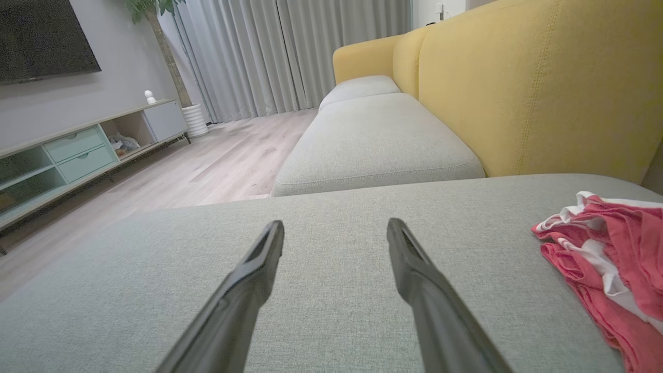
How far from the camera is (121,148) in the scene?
7.513 feet

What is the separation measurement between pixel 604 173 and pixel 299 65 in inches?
141.30

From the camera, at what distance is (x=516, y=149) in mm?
550

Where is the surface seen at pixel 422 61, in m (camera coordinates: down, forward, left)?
(-0.763, 1.325, -0.475)

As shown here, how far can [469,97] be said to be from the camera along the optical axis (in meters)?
0.738

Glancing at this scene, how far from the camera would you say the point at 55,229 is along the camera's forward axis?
61.14 inches

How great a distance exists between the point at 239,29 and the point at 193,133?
4.865ft

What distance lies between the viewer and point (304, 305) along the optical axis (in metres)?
0.271

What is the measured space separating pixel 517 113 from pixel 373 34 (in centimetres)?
330.0

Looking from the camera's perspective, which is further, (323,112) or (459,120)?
(323,112)

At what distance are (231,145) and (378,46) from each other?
1761 mm

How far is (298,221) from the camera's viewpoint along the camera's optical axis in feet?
1.359

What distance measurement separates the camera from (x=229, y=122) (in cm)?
377.1

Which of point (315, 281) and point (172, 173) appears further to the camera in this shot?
point (172, 173)

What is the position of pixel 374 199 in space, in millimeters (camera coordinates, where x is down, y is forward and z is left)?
(-15, 443, -73)

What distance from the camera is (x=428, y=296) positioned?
7.4 centimetres

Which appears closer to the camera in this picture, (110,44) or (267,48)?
(110,44)
